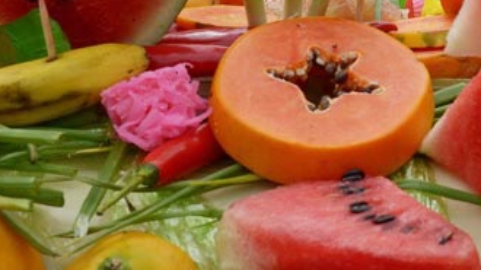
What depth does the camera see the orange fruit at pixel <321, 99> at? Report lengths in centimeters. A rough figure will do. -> Somewhere near 84 centimeters.
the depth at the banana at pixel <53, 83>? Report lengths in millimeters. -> Around 816 millimeters.
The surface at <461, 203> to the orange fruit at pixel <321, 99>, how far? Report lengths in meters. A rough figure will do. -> Close to 0.11 meters.
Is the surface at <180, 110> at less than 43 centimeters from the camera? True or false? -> False.
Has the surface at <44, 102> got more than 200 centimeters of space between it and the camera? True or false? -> False.
